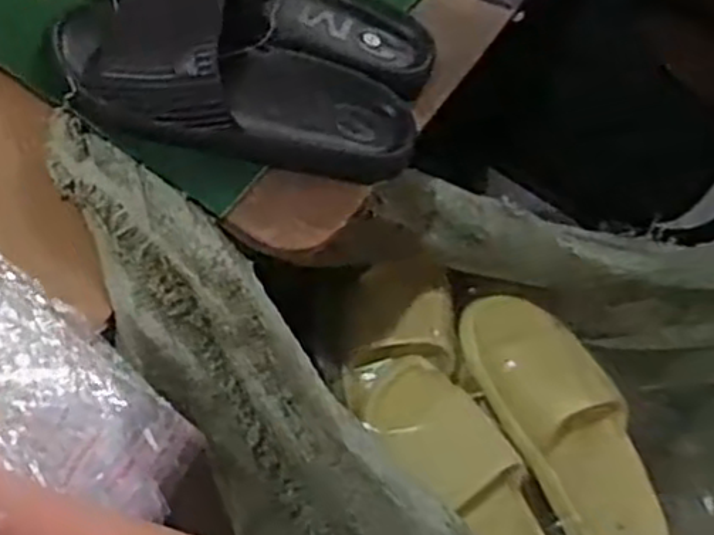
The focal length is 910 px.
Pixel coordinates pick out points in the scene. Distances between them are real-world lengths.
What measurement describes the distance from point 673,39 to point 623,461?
0.425m

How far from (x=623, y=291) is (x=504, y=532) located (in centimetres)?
25.4

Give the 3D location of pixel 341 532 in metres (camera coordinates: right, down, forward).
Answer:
(-0.017, 0.192, 0.687)

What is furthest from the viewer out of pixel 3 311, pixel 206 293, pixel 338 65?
pixel 338 65

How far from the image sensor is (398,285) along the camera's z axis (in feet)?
3.039

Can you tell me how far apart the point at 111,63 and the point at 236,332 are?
21.9cm

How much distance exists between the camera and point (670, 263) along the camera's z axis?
851mm

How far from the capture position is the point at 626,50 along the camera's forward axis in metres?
1.068

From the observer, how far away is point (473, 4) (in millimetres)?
816

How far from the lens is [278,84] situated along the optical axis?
2.227 ft

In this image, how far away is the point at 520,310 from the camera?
2.938ft

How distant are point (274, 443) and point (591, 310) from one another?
0.427 metres

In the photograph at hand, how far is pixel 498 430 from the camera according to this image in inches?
33.06

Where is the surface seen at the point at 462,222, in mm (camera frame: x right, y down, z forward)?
(80, -40, 816)

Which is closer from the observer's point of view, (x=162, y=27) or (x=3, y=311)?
(x=3, y=311)

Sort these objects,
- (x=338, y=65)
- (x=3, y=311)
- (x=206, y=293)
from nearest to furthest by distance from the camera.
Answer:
(x=3, y=311), (x=206, y=293), (x=338, y=65)

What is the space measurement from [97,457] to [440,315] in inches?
17.27

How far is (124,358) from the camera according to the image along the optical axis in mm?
580

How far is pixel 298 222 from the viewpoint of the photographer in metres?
0.652

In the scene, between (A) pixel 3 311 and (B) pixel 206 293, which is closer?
(A) pixel 3 311

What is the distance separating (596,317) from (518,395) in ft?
0.556

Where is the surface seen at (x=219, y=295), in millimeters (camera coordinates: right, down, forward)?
(-97, 20, 627)
